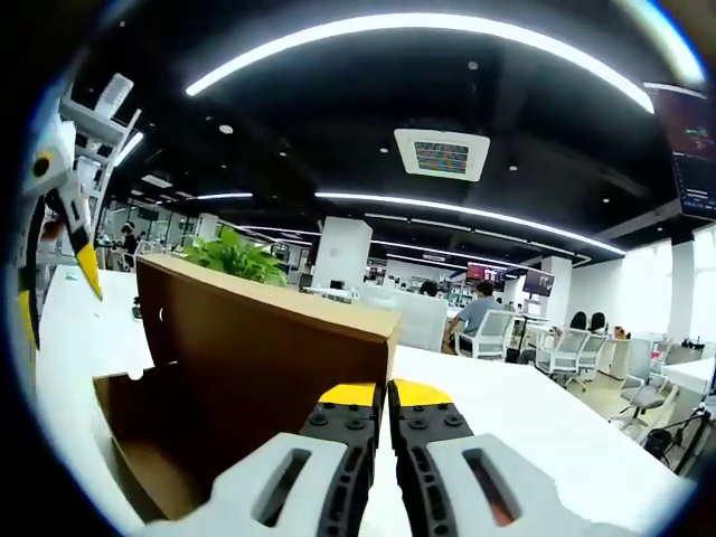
Along the viewing direction, how far away is the spot at pixel (415,196)?
1) 3.76 m
2) 7.89 m
1
Which is closer: the spot at pixel (483,396), the spot at pixel (553,365)?
1) the spot at pixel (553,365)
2) the spot at pixel (483,396)
2
Give the depth of the spot at pixel (382,281) relative to the camera.
1) 4.58 m
2) 2.47 m
1
Give me the depth of the spot at pixel (455,248).
1) 4.60 m
2) 9.46 m
1
Work out how far the spot at pixel (553,365) is from the spot at pixel (455,248).
1) 3.05 m
2) 1.53 m
1
Range to the spot at pixel (331,261)?
1) 4.76 m
2) 2.26 m
1
Estimate the real-world distance between the spot at pixel (331,261) and the spot at pixel (290,246).
1) 0.56 m
2) 0.98 m
3) 1.73 m
2
